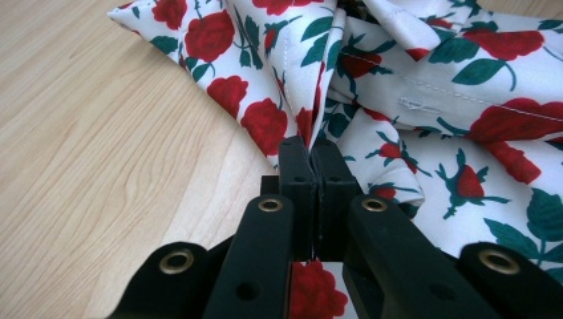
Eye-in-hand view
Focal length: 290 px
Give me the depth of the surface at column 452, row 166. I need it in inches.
4.6
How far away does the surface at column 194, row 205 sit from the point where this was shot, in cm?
14.8
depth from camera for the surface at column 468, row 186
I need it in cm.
11.0
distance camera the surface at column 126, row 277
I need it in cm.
13.8
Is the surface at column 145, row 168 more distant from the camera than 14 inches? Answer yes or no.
No
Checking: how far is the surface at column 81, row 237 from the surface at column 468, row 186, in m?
0.186
